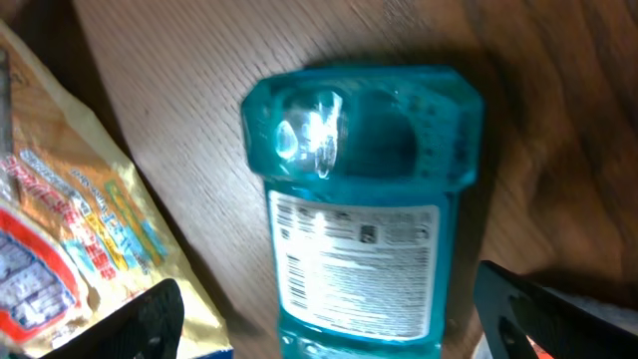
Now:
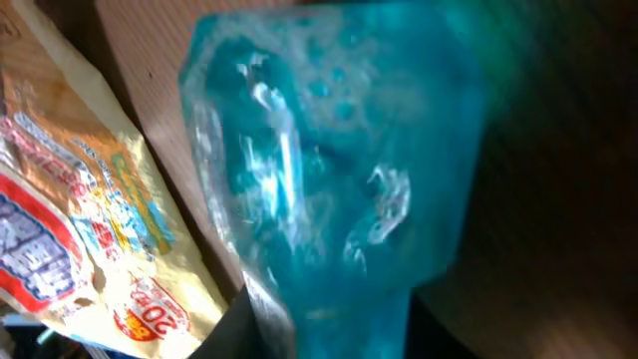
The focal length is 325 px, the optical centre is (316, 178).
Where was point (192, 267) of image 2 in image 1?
[184, 275]
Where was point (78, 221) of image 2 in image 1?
[70, 247]
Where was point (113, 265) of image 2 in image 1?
[108, 283]
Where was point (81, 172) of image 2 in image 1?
[75, 200]
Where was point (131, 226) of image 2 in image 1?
[125, 245]
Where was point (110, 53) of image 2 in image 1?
[103, 94]
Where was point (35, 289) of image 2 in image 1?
[23, 318]
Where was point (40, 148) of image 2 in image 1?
[40, 180]
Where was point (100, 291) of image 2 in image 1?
[94, 310]
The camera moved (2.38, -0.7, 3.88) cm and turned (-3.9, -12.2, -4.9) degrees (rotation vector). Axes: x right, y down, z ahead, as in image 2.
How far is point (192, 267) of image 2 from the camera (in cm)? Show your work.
Same point in image 1: (184, 275)
Lens distortion: small
With the camera's turn undone = (184, 275) rotated by (3.9, 12.2, 4.9) degrees = (254, 238)
Parallax in x = 254 − 192 = 62 px
Pixels from centre = 254 − 316 = -62 px
Depth = (focal length × move right − pixels from centre × move ahead) ÷ parallax = (325 × 2.38 − (-62) × 3.88) ÷ 62 = (773.5 − (-240.56)) ÷ 62 = 1014.06 ÷ 62 = 16.4 cm
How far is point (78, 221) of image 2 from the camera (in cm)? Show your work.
Same point in image 1: (70, 247)
Lens distortion: small
With the camera's turn undone = (70, 247) rotated by (3.9, 12.2, 4.9) degrees = (163, 202)
Parallax in x = 163 − 78 = 85 px
Pixels from centre = 163 − 316 = -153 px
Depth = (focal length × move right − pixels from centre × move ahead) ÷ parallax = (325 × 2.38 − (-153) × 3.88) ÷ 85 = (773.5 − (-593.64)) ÷ 85 = 1367.14 ÷ 85 = 16.1 cm
